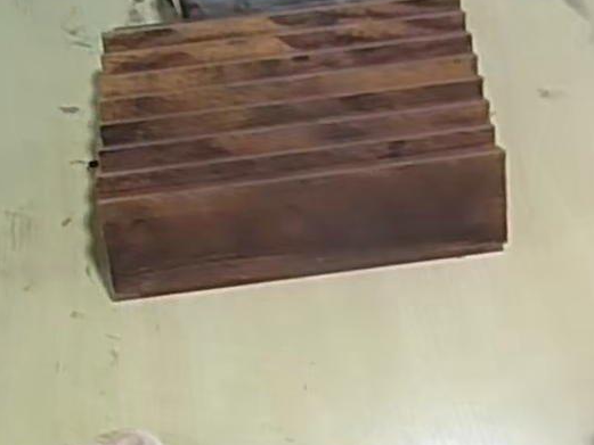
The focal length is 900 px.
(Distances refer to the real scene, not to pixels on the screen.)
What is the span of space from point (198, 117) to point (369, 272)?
145mm

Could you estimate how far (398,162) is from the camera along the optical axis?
56.4cm

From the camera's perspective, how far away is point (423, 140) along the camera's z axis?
0.57m

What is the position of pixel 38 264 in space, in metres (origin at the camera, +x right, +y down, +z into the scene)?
(-0.166, 0.027, 0.568)

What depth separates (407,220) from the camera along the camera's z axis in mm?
566

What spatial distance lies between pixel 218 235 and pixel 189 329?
62mm

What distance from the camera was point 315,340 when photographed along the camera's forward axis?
53.8cm

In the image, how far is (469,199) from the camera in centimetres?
56.8

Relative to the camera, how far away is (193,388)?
20.33 inches

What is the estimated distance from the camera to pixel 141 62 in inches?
23.25

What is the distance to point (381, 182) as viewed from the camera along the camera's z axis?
0.56 metres

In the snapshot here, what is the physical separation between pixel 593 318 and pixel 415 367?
11.4 centimetres

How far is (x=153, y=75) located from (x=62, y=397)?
21.3 cm

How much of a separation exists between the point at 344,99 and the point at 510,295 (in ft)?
0.53

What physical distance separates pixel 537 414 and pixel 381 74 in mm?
236

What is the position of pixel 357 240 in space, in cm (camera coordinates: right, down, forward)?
(3.7, 1.2, 56.4)

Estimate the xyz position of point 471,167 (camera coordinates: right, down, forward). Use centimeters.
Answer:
(10.8, -3.4, 56.5)

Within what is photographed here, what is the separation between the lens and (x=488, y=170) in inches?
22.26
